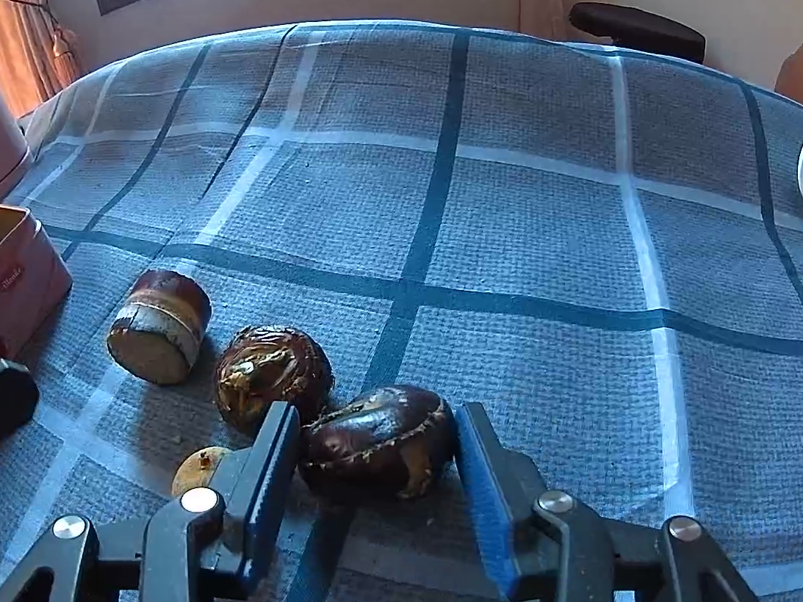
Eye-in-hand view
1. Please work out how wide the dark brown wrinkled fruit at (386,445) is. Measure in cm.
approx. 3.8 centimeters
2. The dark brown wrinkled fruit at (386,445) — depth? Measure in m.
approx. 0.098 meters
